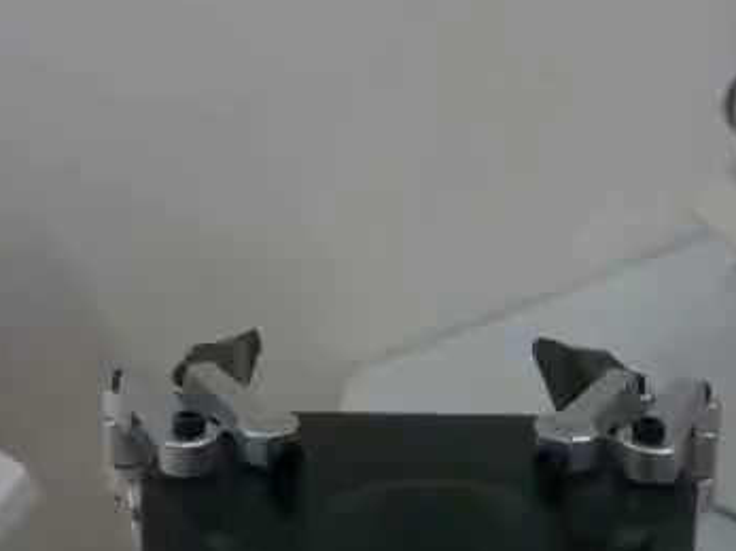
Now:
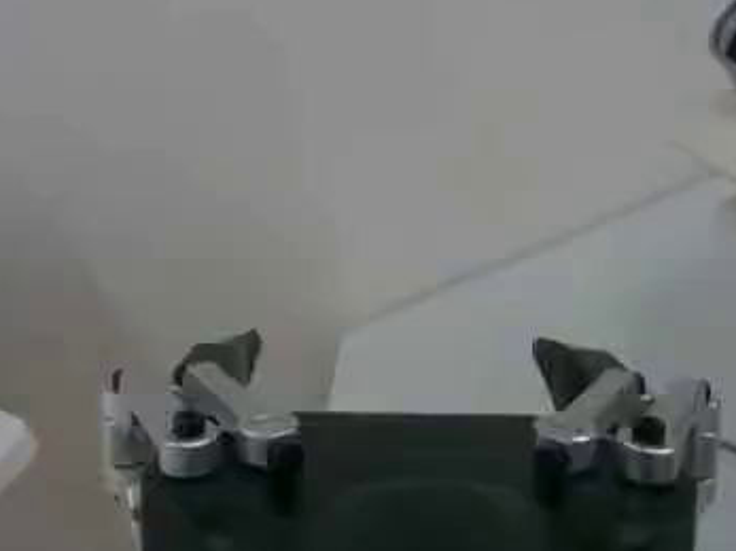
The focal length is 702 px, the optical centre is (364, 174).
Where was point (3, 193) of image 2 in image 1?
[12, 224]
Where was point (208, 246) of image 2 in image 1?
[215, 283]
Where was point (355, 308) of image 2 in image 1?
[359, 349]
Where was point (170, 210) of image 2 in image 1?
[178, 246]
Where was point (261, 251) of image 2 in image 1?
[268, 289]
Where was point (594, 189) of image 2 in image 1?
[603, 238]
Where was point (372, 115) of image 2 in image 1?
[382, 158]
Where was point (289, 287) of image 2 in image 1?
[294, 326]
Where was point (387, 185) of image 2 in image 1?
[395, 228]
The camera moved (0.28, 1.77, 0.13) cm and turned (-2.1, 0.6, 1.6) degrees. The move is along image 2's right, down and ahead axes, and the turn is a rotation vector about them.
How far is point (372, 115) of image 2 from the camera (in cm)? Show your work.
Same point in image 1: (382, 158)
Lens distortion: small
Without the rotation = (382, 158) rotated by (2.1, -0.6, -1.6) degrees = (374, 132)
Shift in y = 132 - 115 = 17 px
Pixels from centre = 132 - 174 = -42 px
Depth = (focal length * move down - pixels from centre * move ahead) / shift = (702 * 1.77 - (-42) * 0.13) / 17 = (1242.54 - (-5.46)) / 17 = 1248 / 17 = 73.4 cm
